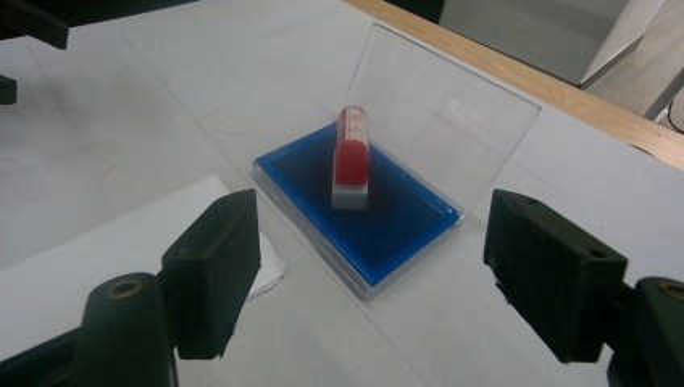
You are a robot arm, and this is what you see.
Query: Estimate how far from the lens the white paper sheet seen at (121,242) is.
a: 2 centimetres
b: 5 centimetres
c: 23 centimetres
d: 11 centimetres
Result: c
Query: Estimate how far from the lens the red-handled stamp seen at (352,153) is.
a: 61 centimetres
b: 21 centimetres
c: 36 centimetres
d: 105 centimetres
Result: b
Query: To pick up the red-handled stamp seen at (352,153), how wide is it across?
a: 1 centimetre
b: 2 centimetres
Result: b
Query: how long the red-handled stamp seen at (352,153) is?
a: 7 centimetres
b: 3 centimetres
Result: a
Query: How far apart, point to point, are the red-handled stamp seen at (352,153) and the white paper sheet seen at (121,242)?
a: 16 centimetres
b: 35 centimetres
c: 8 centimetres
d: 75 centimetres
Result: a
